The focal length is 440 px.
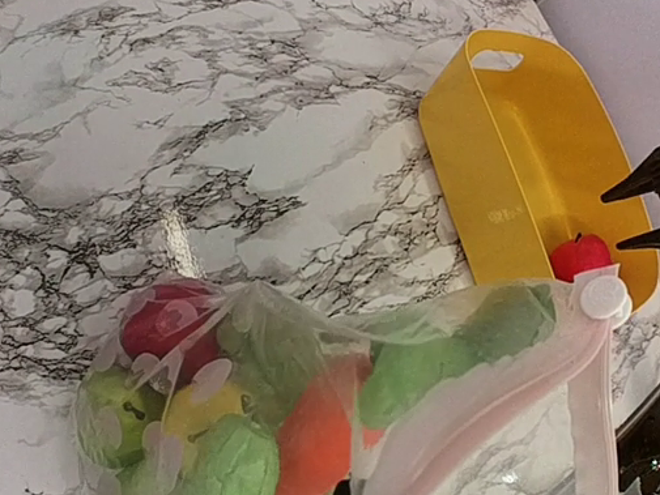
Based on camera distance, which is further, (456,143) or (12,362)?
(456,143)

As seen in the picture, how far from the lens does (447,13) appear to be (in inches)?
21.69

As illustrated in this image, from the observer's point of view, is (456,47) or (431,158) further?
(456,47)

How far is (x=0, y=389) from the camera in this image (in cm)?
26.3

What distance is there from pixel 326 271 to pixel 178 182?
14.9cm

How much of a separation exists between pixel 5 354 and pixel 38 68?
259mm

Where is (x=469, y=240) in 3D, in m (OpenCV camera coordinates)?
(0.137, -0.007, 0.418)

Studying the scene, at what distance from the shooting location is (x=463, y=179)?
40.4 cm

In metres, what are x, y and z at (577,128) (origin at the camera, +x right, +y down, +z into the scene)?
(0.299, -0.149, 0.468)

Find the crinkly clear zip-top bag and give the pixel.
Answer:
(506, 469)

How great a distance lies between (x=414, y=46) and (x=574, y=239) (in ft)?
0.99

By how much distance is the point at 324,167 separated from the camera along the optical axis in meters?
0.41

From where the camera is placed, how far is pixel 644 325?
541mm

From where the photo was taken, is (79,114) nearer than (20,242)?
No

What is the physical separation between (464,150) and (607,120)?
0.680 ft

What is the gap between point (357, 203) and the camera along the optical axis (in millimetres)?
413

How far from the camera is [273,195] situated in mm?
385

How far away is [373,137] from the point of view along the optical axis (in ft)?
1.44
